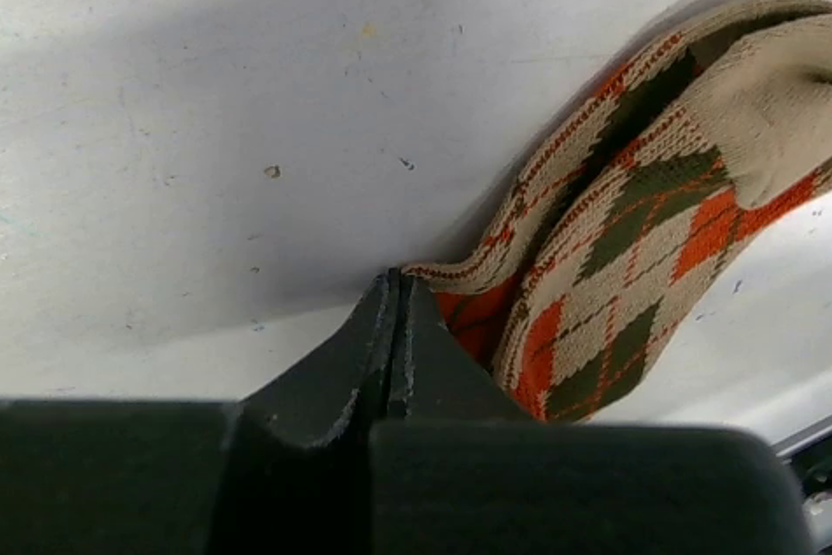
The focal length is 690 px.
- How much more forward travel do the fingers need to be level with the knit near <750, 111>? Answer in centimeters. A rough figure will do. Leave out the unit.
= 3
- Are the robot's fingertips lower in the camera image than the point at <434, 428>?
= no
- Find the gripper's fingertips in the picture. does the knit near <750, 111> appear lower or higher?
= higher
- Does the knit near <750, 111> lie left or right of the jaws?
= right
